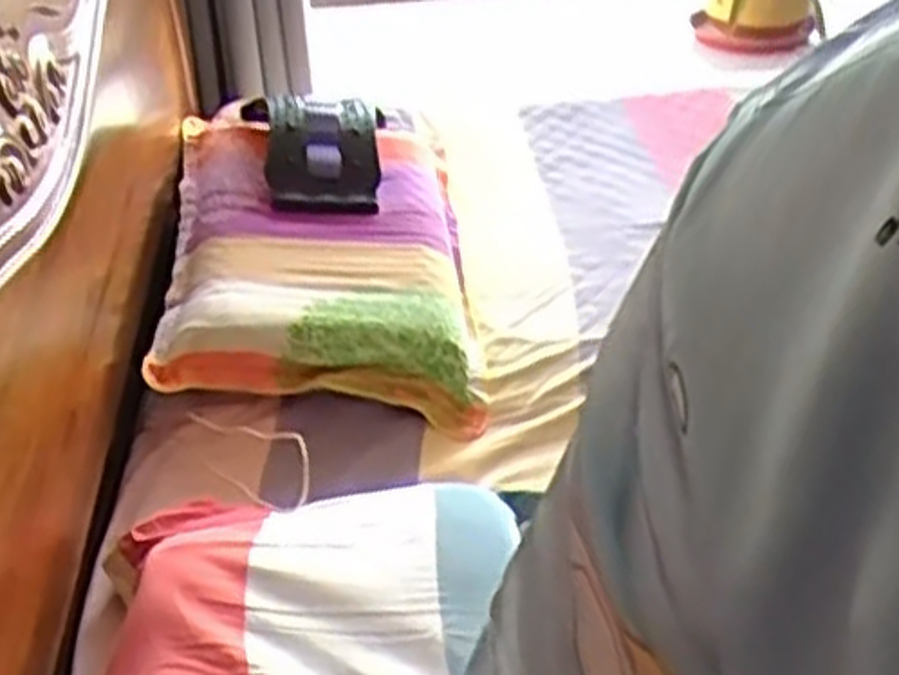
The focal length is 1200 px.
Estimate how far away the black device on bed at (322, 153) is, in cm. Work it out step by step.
Endpoints: (322, 101), (323, 212)
Real size ≈ 15.6 cm
Size in the image = √((323 - 322)² + (212 - 101)²) = 111 px
Distance = focal length · real size / size in the image = 1200 · 15.6 / 111 = 168.6 cm
